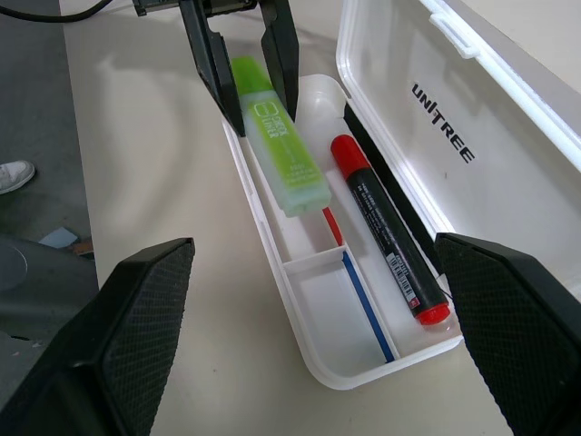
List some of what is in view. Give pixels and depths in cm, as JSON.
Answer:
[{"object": "thin red pen", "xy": [331, 228], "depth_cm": 20.7}, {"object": "red marker", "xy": [386, 232], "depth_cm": 19.6}, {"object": "thin blue pen", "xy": [368, 304], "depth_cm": 18.6}]

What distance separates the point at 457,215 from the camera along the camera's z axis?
185 millimetres

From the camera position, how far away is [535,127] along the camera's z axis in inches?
4.86

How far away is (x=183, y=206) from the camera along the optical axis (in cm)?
22.5

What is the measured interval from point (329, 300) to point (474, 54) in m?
0.13

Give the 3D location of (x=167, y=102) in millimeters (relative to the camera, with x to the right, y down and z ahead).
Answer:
(-90, -88, 271)

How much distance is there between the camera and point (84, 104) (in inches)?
10.26

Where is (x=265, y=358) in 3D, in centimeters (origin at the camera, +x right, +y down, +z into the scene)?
(-1.0, 7.2, 18.2)

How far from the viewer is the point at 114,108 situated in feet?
0.86

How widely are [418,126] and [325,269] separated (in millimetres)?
94

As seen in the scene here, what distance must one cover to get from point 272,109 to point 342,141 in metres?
0.06

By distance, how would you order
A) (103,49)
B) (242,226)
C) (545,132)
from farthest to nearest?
(103,49) > (242,226) > (545,132)

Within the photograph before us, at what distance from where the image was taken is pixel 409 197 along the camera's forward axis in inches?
8.15

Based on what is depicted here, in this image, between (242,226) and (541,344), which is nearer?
(541,344)

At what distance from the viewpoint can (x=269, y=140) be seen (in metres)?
0.17

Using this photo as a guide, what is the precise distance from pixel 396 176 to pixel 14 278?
0.35 m

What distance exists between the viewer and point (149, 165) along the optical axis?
0.24 m

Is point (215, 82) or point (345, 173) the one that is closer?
point (215, 82)
